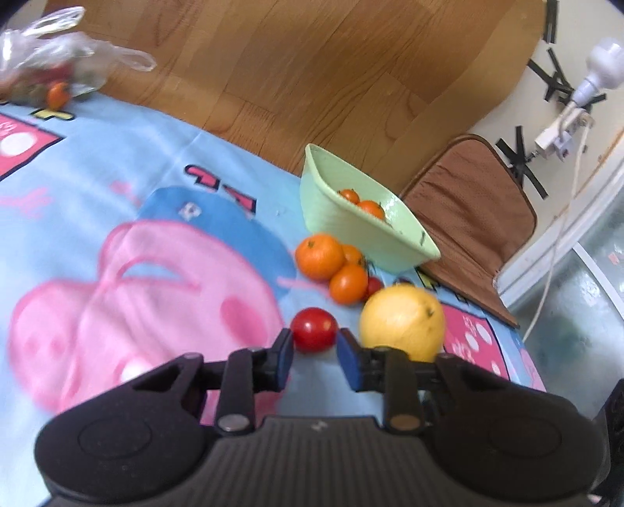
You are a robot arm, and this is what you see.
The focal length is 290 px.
front-most of the spot at pixel (x=511, y=171), the spot at pixel (x=196, y=122): the spot at pixel (x=196, y=122)
distance camera to the spot at pixel (x=86, y=231): 13.2 centimetres
range the spot at pixel (x=249, y=221) to the spot at pixel (x=467, y=82): 37.0 centimetres
deeper of the spot at pixel (x=249, y=221) and the spot at pixel (x=467, y=82): the spot at pixel (x=467, y=82)
